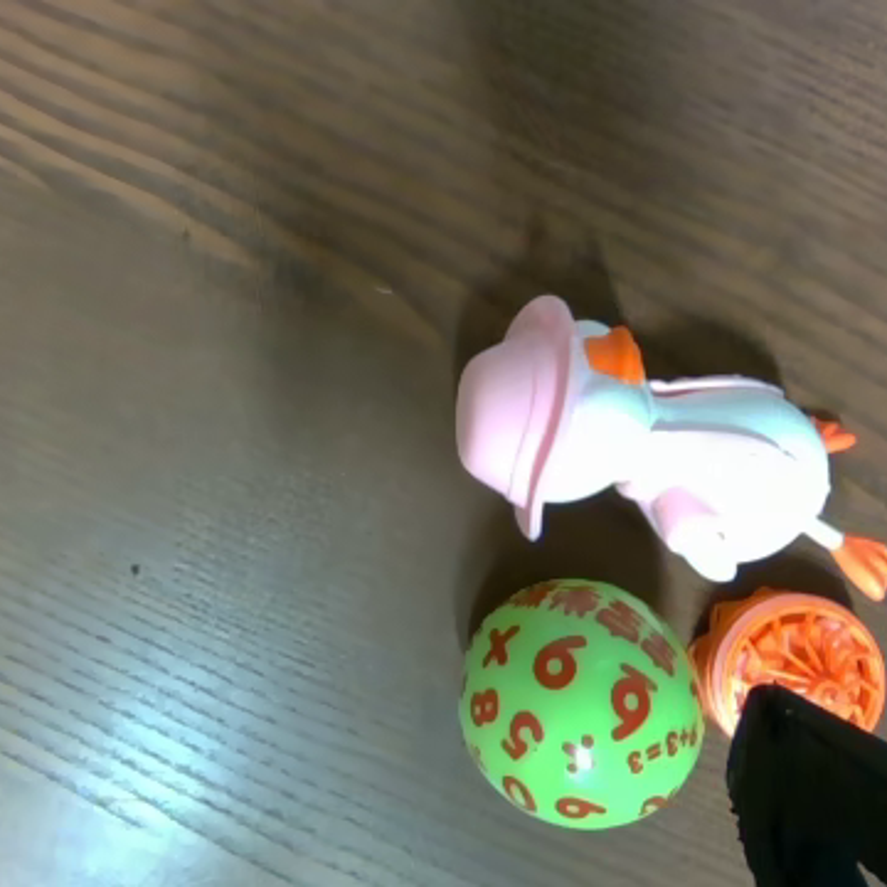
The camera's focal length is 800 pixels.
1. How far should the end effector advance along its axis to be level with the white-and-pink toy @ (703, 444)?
Around 12.4cm.
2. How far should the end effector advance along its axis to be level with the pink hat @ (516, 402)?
Around 12.9cm.
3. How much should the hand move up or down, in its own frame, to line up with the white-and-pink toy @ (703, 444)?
2.3cm down.
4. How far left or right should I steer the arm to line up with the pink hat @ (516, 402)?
4.9cm to the right.
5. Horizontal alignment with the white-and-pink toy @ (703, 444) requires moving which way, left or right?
Right.
